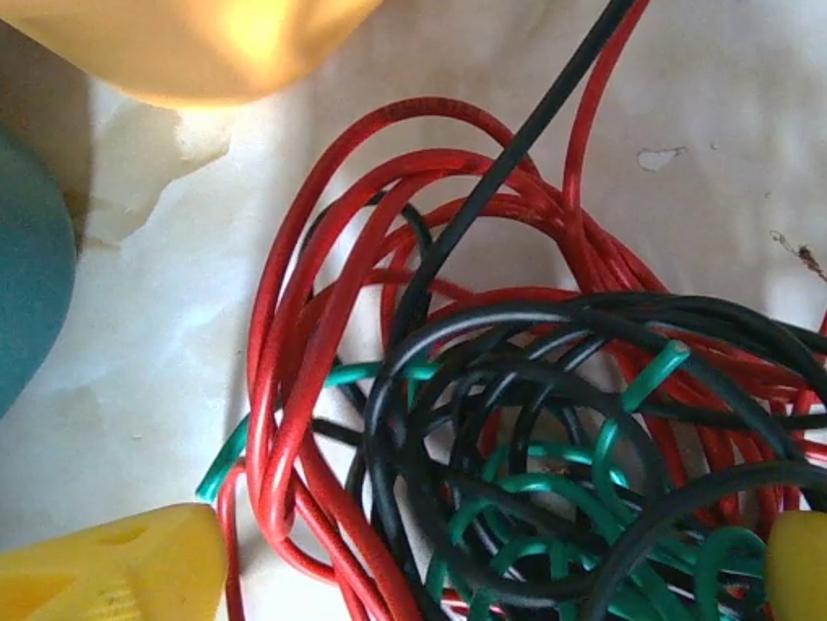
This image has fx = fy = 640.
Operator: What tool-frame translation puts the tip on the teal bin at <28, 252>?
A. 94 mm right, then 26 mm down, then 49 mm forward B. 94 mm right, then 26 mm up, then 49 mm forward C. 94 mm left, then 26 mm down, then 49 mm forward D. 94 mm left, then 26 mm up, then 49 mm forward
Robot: D. 94 mm left, then 26 mm up, then 49 mm forward
